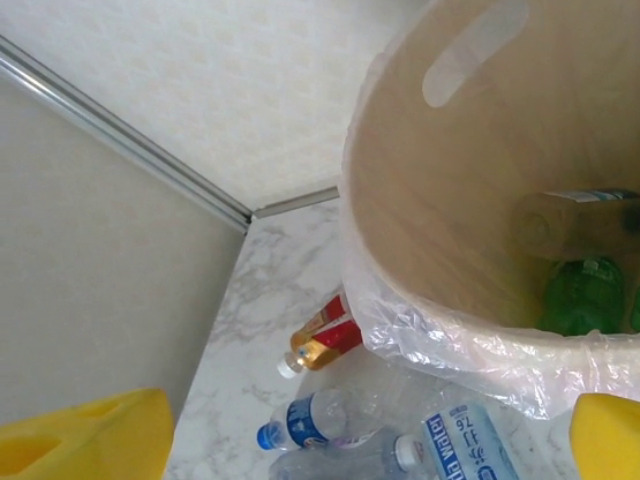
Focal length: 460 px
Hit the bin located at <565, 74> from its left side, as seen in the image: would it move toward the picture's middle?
No.
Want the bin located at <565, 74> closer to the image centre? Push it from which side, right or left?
Right.
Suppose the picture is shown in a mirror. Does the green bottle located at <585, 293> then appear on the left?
Yes.
